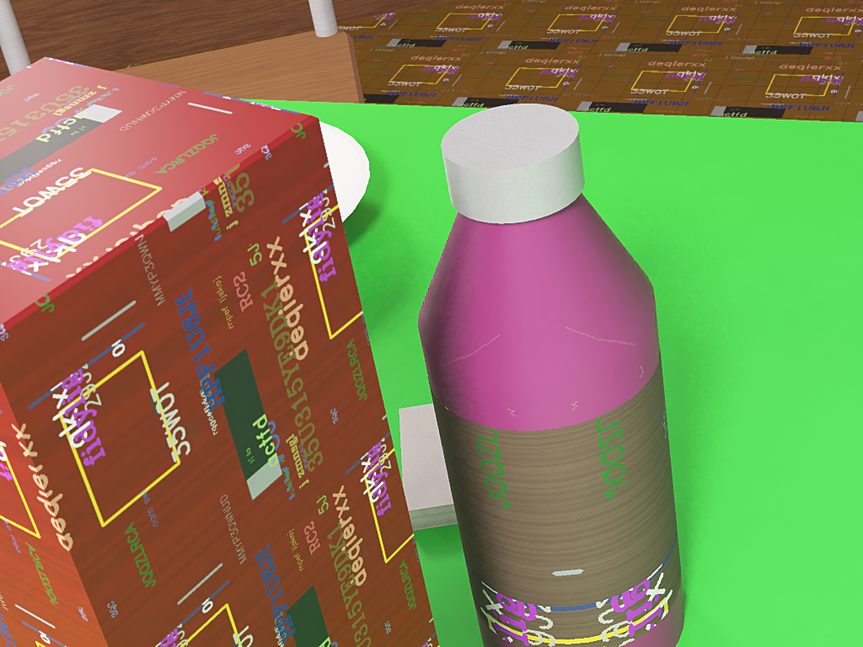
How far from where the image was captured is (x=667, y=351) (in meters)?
0.495

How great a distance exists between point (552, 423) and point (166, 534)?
0.118 meters

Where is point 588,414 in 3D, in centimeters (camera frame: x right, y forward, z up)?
(3.5, 33.1, -2.0)

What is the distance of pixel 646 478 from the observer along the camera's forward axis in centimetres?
35.1

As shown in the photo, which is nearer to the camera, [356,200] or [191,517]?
[191,517]

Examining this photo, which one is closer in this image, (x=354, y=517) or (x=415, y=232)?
(x=354, y=517)

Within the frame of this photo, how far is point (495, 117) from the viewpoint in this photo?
32.9 cm

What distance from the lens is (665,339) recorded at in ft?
1.643

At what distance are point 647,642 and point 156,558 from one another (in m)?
0.178

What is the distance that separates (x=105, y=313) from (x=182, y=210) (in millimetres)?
20

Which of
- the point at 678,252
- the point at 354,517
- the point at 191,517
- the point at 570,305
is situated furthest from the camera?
the point at 678,252

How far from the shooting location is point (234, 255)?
232 mm

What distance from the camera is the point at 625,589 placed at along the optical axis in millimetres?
363

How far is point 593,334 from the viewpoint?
0.324m

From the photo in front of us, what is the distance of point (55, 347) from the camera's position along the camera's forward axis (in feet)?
0.684

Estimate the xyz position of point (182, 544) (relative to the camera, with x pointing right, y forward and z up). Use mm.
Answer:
(-40, 239, -36)

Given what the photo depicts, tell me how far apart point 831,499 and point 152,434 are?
10.01 inches
